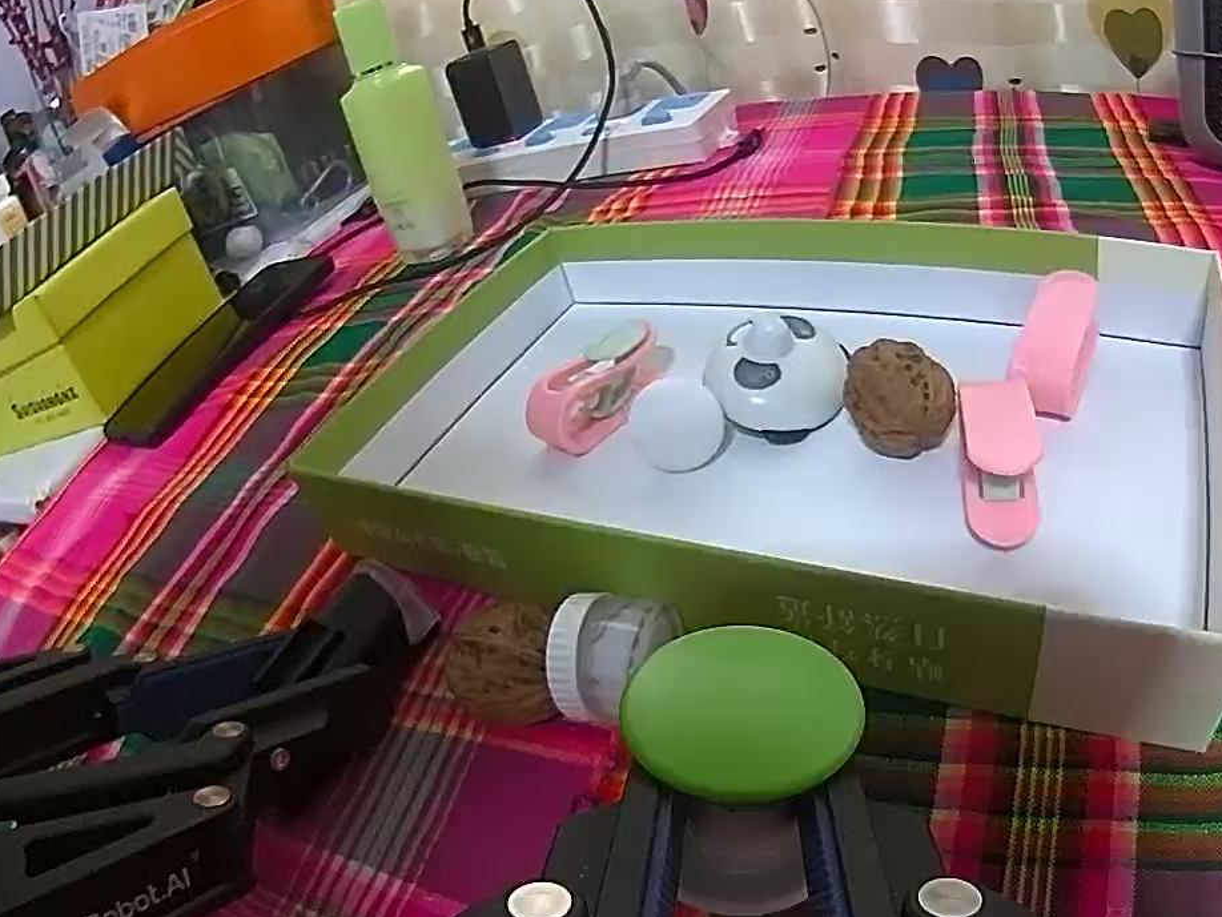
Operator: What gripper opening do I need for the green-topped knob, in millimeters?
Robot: 33
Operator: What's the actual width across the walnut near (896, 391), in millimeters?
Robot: 28
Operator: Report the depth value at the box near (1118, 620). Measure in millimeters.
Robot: 123
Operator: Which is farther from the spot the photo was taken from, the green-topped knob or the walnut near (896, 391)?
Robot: walnut
